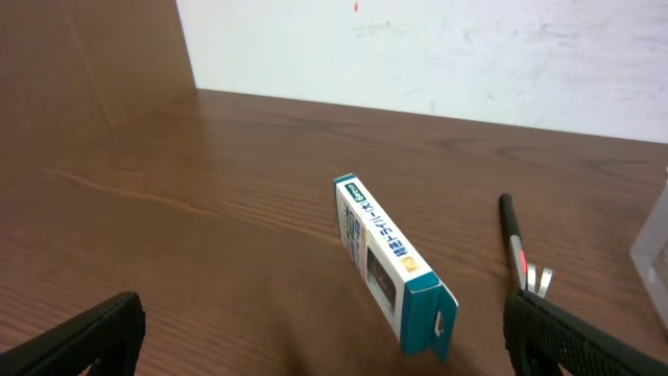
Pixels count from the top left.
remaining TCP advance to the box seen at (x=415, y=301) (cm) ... 9
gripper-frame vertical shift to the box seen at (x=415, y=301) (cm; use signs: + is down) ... 8
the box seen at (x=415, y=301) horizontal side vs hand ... right
